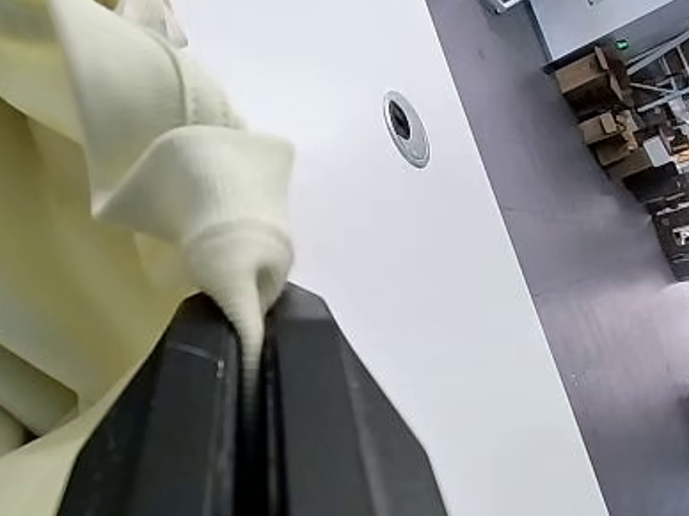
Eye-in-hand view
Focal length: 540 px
<question>What's the distance from my viewpoint to point (249, 375), in centimeters? Number only.</question>
<answer>7.0</answer>
<question>Which of the two, point (517, 467) or point (196, 142), is further from the camera?</question>
<answer>point (517, 467)</answer>
<question>Who's farther from the camera here, point (439, 357) or point (428, 114)?</question>
<answer>point (428, 114)</answer>
<question>From this vantage point, how far off is point (459, 348), in centimeters? Number only.</question>
<answer>34.5</answer>
<question>Is point (222, 20) at less than 10 cm from the camera? Return a boolean.</question>
<answer>false</answer>
<question>What is the Euclidean distance between point (517, 467) and point (196, 142), in centimeters? Number only.</question>
<answer>33.8</answer>
